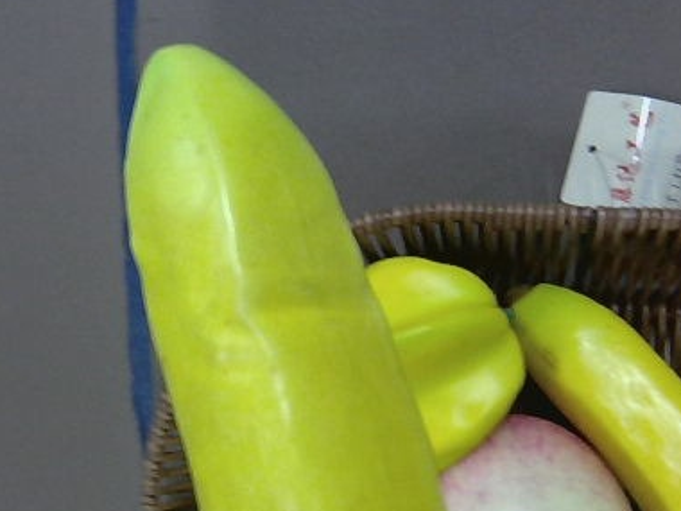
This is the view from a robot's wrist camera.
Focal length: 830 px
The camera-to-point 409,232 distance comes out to 28 cm.
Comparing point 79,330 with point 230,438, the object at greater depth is point 79,330.
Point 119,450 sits 34 cm from the camera.
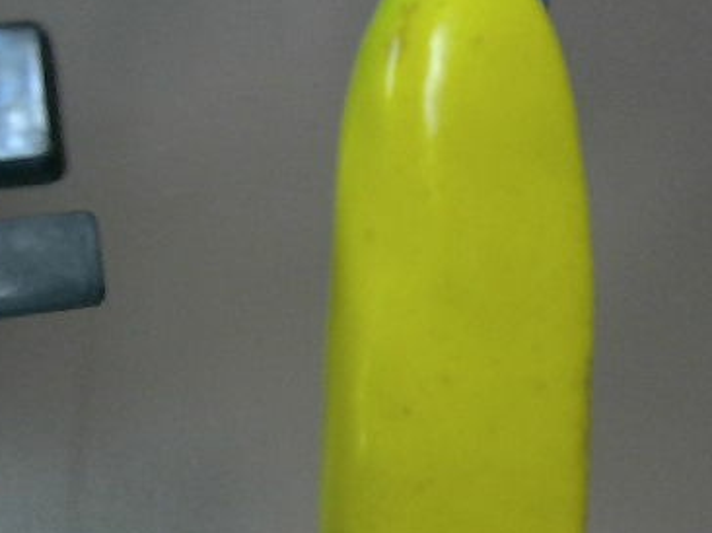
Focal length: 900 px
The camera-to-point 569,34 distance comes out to 38 cm.
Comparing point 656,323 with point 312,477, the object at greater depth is point 312,477.
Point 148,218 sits 49 cm from the camera.
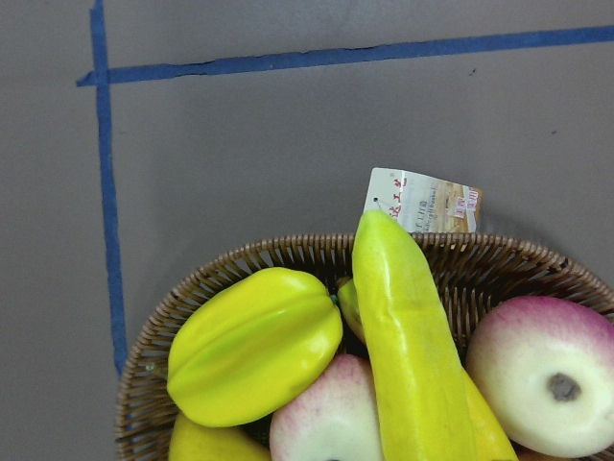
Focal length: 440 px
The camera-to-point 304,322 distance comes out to 21 cm.
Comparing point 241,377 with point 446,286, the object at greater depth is point 446,286.
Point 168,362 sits 23 cm from the camera.
